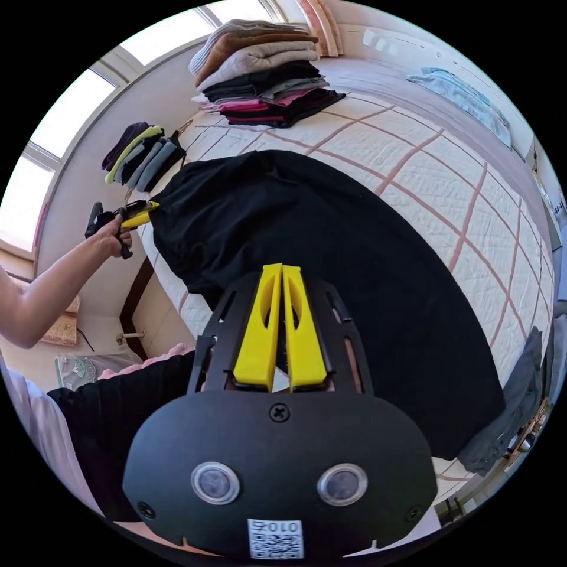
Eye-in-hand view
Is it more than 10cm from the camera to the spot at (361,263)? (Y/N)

Y.

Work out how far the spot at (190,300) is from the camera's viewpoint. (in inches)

13.5in.

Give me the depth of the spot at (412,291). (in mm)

224mm.

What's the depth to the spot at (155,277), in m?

1.351m.

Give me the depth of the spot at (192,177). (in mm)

379mm.

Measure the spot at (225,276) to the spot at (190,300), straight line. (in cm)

12.1cm.

